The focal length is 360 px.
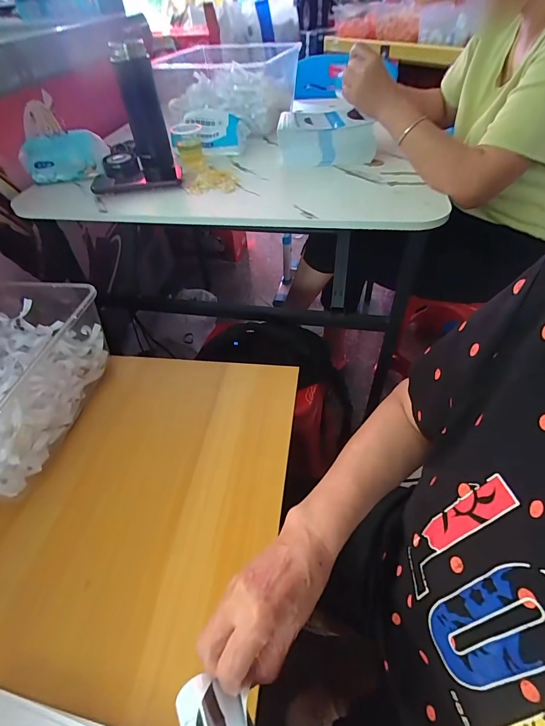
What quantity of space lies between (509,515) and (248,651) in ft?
0.656

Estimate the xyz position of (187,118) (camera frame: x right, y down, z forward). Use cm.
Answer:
(-17.5, -50.5, 73.6)

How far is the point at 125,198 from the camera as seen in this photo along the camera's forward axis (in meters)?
0.648

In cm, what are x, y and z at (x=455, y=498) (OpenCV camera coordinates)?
(12.5, 9.3, 24.4)

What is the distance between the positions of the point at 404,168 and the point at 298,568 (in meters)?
0.741

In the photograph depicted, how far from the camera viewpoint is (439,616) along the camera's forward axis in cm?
24.0

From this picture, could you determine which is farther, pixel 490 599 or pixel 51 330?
pixel 51 330

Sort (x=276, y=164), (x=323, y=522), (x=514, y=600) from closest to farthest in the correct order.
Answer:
(x=514, y=600) → (x=323, y=522) → (x=276, y=164)

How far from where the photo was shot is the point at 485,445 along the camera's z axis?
231 mm

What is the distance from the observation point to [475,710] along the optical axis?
22.0 centimetres

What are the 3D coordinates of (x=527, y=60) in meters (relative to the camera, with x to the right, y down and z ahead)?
(0.398, -0.472, 0.557)

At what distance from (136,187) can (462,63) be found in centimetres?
81.0

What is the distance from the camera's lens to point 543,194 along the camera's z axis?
2.280 feet

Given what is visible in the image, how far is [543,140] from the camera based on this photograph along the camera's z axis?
1.804 ft

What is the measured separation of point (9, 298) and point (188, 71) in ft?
2.005

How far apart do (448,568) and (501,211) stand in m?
0.742

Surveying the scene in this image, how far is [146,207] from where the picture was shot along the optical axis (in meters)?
0.625

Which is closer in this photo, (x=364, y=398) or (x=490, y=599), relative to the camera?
(x=490, y=599)

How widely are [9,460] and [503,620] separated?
492 mm

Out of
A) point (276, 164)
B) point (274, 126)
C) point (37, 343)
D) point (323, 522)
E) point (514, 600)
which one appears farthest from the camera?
point (274, 126)

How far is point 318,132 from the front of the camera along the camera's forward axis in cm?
69.0

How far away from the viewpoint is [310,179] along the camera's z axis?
2.250 feet

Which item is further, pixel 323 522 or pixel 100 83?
pixel 100 83
